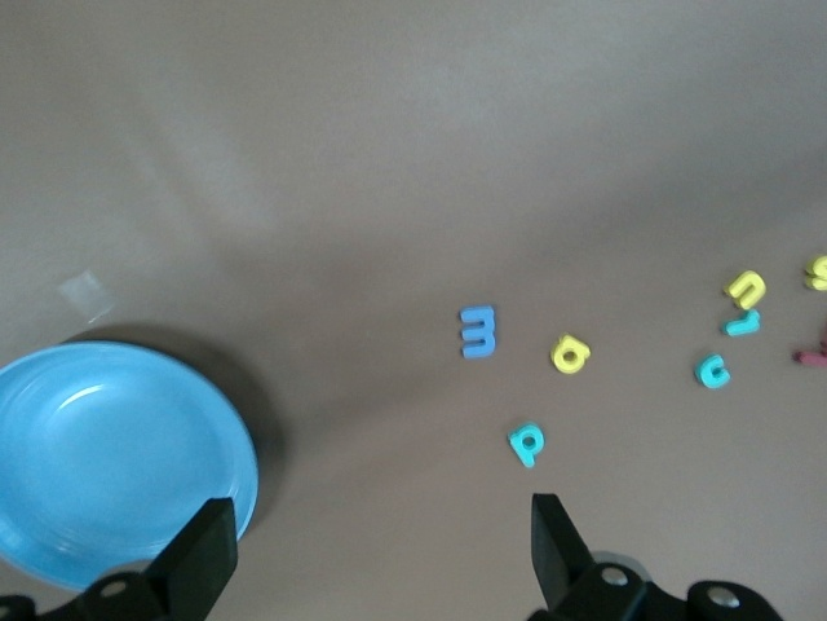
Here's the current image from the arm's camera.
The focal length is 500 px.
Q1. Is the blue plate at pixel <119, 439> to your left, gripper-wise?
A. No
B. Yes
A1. B

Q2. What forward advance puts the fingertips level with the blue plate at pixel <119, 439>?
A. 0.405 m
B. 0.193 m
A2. B

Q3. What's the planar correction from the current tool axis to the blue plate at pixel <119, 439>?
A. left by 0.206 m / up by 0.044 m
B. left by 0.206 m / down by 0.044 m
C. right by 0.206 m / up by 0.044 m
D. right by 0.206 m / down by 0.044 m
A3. B

